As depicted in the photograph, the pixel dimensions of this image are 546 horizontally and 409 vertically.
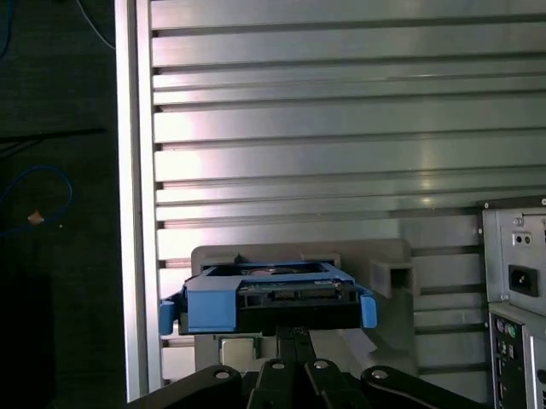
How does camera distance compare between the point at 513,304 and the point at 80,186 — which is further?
the point at 80,186

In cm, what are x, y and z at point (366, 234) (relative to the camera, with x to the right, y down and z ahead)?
(9.4, 2.7, 34.1)

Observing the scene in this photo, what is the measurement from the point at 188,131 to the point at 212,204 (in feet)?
0.257

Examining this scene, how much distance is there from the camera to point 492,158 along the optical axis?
1.133ft

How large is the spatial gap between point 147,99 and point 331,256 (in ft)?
0.798

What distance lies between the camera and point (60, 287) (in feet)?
3.744

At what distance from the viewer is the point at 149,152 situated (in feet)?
1.127

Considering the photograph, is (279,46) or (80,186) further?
(80,186)

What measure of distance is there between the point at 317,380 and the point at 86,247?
4.050 ft

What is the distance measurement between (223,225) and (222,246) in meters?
0.022

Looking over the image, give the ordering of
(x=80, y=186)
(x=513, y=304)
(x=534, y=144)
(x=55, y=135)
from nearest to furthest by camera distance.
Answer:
(x=513, y=304)
(x=534, y=144)
(x=55, y=135)
(x=80, y=186)

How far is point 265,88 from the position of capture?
0.346m

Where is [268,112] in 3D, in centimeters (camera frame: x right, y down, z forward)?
(-0.5, -9.9, 34.5)

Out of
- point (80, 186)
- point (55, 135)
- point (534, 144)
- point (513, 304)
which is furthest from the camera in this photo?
point (80, 186)

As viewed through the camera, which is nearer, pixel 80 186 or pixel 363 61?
pixel 363 61

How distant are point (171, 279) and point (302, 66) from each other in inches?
10.05

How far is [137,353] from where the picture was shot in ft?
1.103

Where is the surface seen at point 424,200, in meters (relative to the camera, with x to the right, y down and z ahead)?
(0.155, -0.008, 0.343)

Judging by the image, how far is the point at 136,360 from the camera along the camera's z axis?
1.102ft

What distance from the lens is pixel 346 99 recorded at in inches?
13.63

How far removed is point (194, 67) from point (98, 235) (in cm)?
98.4

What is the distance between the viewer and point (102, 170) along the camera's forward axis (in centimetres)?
116.2

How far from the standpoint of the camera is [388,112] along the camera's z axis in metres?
0.346
